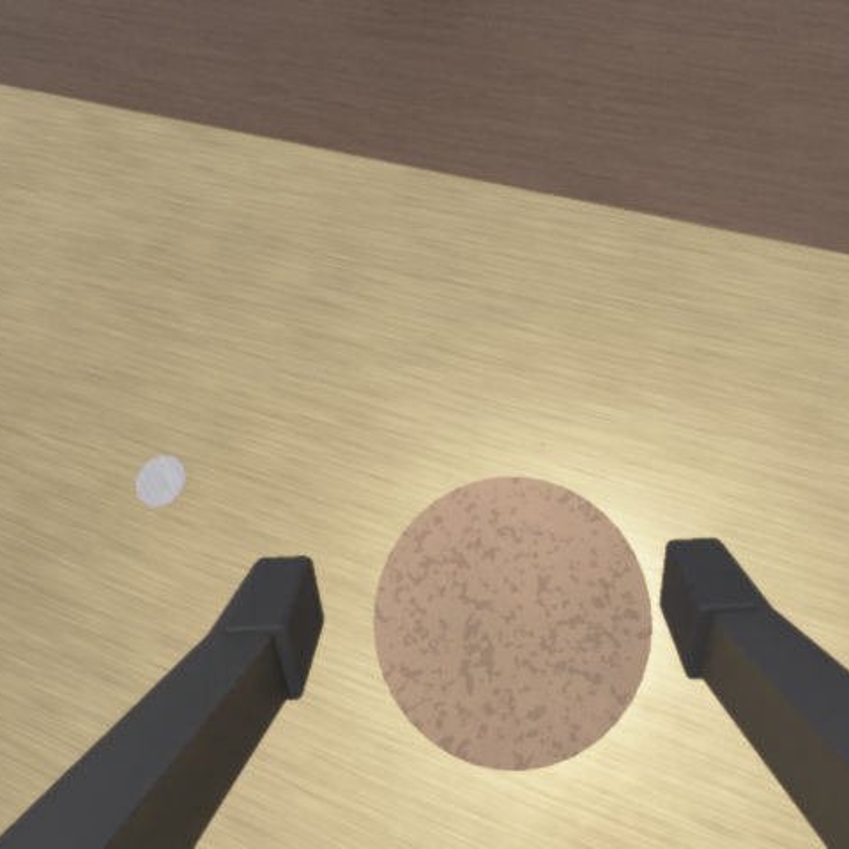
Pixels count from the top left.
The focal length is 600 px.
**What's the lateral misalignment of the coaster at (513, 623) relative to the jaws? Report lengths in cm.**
0.9 centimetres to the right.

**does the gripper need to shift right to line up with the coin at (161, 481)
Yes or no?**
No.

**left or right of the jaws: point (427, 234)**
Left.

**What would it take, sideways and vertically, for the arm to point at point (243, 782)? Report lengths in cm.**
8.4 centimetres to the left, 12.0 centimetres down.

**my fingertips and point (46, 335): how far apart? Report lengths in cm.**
26.2 centimetres.

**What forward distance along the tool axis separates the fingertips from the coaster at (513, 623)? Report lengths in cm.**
6.0 centimetres.

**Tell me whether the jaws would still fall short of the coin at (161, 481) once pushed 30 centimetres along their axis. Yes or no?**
No.

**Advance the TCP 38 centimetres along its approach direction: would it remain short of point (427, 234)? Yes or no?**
No.

